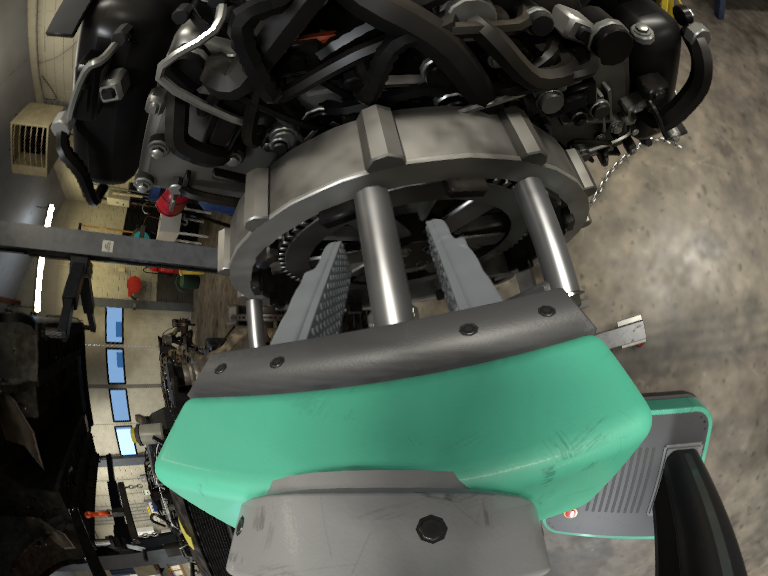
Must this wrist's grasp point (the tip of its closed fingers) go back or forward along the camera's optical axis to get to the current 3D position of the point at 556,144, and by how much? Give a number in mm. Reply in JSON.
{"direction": "forward", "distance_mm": 25}

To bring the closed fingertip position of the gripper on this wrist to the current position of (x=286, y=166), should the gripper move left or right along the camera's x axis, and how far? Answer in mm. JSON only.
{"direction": "left", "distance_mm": 72}

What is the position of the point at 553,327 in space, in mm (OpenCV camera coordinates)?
(39, 9, 60)

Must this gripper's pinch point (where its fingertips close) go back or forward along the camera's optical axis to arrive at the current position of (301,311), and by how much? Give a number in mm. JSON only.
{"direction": "back", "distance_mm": 68}

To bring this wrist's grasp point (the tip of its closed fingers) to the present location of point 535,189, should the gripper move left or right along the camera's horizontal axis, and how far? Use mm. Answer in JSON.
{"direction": "right", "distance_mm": 107}

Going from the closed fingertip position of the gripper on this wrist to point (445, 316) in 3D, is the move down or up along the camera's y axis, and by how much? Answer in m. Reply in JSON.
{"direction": "down", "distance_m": 0.032}

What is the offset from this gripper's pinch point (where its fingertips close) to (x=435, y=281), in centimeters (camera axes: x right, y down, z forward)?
(10.0, 1.2, 39.7)

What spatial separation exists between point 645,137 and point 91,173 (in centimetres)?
60.6

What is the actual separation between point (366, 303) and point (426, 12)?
496 millimetres

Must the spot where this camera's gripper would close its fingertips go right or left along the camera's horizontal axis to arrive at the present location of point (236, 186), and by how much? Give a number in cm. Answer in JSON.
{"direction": "left", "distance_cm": 15.1}

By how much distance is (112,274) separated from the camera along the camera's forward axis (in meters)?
3.513

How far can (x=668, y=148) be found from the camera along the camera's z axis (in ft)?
2.129

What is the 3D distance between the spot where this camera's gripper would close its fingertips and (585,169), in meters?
0.206

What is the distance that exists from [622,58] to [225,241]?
38.7 cm

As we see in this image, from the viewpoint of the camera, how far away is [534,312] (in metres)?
0.066

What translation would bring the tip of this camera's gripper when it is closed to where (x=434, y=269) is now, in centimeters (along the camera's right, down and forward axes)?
(8.4, -0.6, 31.4)

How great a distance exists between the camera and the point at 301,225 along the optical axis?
26.4cm

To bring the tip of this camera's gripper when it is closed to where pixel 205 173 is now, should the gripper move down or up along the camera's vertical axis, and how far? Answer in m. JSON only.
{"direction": "up", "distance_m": 0.082}

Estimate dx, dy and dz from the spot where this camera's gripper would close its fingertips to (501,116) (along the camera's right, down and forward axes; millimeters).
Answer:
(82, -98, -8)

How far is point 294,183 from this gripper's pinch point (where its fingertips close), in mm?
77
